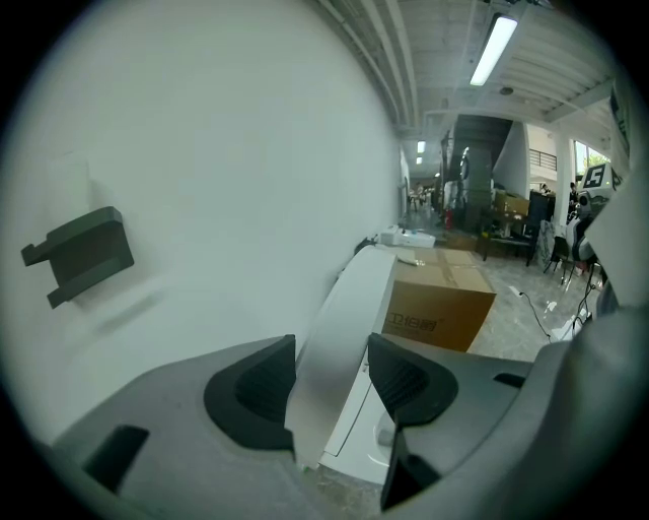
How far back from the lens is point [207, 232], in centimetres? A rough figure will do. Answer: Roughly 29 centimetres from the viewpoint.
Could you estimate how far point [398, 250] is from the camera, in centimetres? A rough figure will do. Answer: 106 centimetres from the camera.
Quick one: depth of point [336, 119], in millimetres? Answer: 679 millimetres or so.
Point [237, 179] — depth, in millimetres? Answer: 328 millimetres, roughly.
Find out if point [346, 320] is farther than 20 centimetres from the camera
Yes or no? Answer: no
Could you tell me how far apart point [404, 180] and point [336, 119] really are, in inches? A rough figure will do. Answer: About 120 inches apart.
